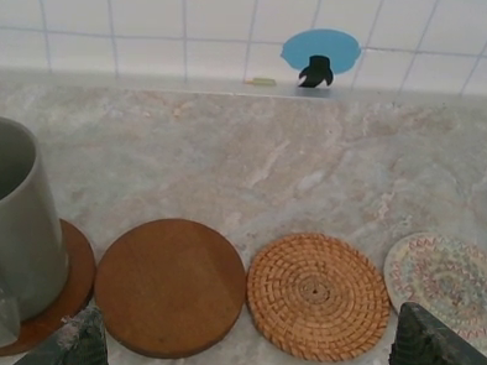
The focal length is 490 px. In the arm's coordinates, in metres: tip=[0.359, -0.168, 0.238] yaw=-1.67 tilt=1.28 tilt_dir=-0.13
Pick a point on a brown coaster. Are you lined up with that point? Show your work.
Brown coaster: at (317, 297)
Going straight down, the gripper lands: below the picture
Offset right in the picture ≈ 0.077 m
Offset up in the picture ≈ 0.142 m
Picture right, in the arm's axes = (cos(yaw), sin(yaw)) = (cos(-1.67), sin(-1.67)) = (-0.099, -0.995)
Picture up, in the arm's axes = (-sin(yaw), cos(yaw)) = (0.995, -0.099)
Move = offset right × picture right + offset up × picture up = 0.077 × (-0.099, -0.995) + 0.142 × (0.995, -0.099) = (0.134, -0.091) m
New position = tip + move = (0.359, -0.168) + (0.134, -0.091) = (0.493, -0.259) m
Length of the move = √(0.134² + (-0.091)²) = 0.162 m
Lined up (within 0.02 m)? 0.162 ≥ 0.02, so no
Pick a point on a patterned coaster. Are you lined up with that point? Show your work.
Patterned coaster: at (438, 272)
Going straight down, the gripper lands: below the picture
Offset right in the picture ≈ 0.177 m
Offset up in the picture ≈ 0.168 m
Picture right, in the arm's axes = (cos(yaw), sin(yaw)) = (cos(-1.67), sin(-1.67)) = (-0.099, -0.995)
Picture up, in the arm's axes = (-sin(yaw), cos(yaw)) = (0.995, -0.099)
Move = offset right × picture right + offset up × picture up = 0.177 × (-0.099, -0.995) + 0.168 × (0.995, -0.099) = (0.150, -0.193) m
New position = tip + move = (0.359, -0.168) + (0.150, -0.193) = (0.509, -0.361) m
Length of the move = √(0.150² + (-0.193)²) = 0.244 m
Lined up (within 0.02 m)? 0.244 ≥ 0.02, so no
